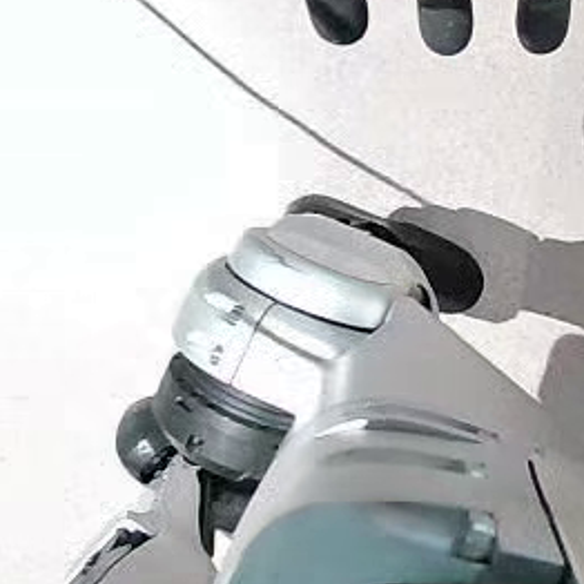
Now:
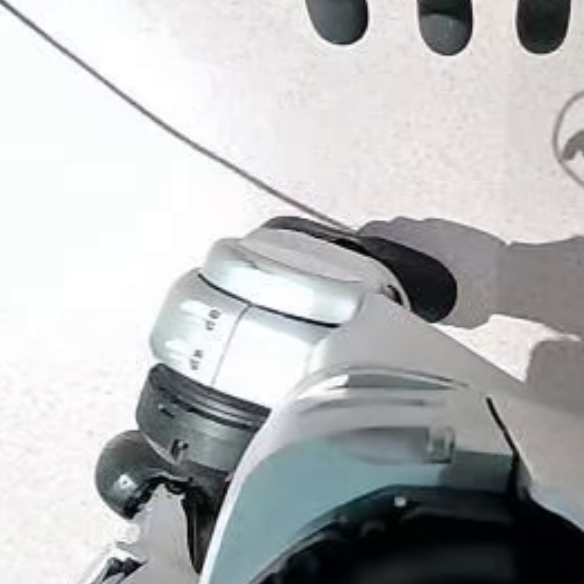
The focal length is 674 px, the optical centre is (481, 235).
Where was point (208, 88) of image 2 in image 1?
[248, 61]
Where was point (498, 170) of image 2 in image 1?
[534, 162]
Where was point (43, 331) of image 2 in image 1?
[73, 294]
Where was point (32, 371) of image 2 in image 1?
[60, 333]
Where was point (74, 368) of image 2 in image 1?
[101, 333]
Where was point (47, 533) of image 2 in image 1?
[67, 493]
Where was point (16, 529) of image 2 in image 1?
[37, 486]
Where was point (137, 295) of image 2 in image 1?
[166, 265]
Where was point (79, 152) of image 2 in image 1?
[117, 119]
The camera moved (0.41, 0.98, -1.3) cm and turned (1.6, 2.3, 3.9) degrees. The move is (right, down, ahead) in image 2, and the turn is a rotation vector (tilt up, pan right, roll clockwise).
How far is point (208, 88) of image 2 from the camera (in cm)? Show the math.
Match in image 1: (248, 61)
Lens distortion: small
Corrected for the turn = (248, 61) rotated by (-1.6, -2.3, -3.9) degrees = (208, 96)
Shift in y = 96 - 88 = 8 px, too small to triangulate
Depth: about 62.4 cm
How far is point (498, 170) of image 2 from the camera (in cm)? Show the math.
Match in image 1: (534, 162)
Lens distortion: small
Corrected for the turn = (534, 162) rotated by (-1.6, -2.3, -3.9) degrees = (502, 179)
Shift in y = 179 - 170 = 9 px, too small to triangulate
Depth: about 72.1 cm
